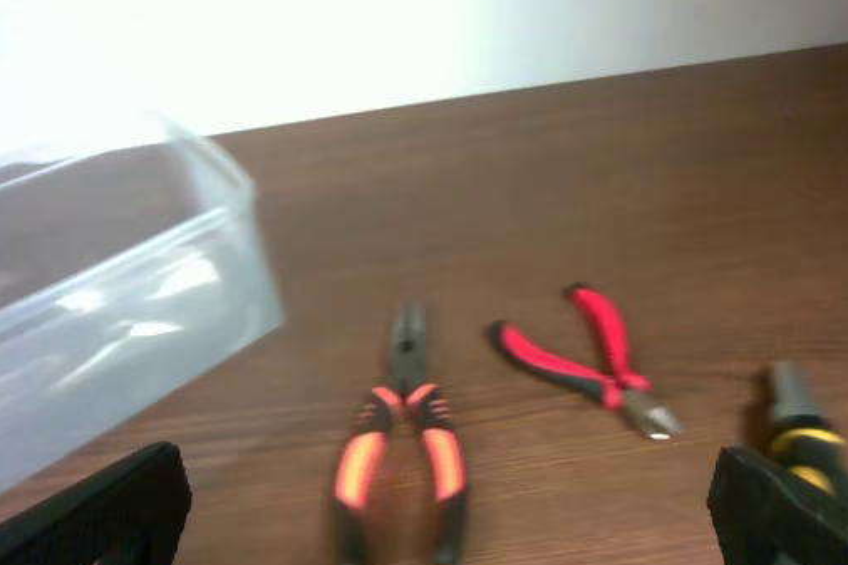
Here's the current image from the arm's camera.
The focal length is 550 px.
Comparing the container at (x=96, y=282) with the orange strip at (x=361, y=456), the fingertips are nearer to the orange strip.
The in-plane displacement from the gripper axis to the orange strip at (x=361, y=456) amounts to 0.041 m left and 0.112 m down.
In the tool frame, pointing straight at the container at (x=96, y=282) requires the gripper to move down.
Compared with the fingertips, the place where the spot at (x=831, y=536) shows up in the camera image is lower.
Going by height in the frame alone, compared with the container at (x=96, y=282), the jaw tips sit lower.
